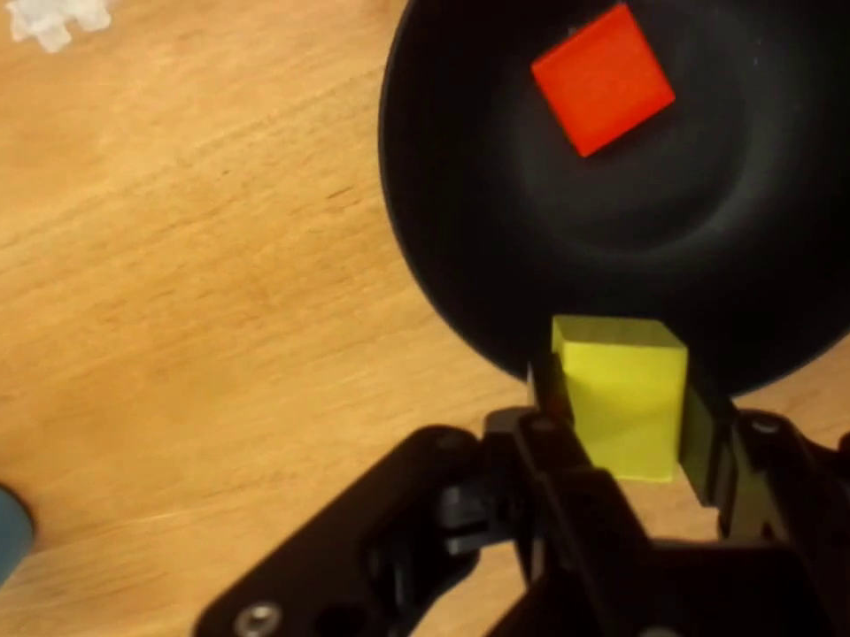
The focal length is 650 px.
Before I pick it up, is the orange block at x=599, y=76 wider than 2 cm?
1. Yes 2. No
1
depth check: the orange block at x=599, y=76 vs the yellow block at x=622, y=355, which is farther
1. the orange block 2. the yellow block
1
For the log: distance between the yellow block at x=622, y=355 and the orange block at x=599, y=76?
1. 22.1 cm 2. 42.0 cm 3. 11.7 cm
3
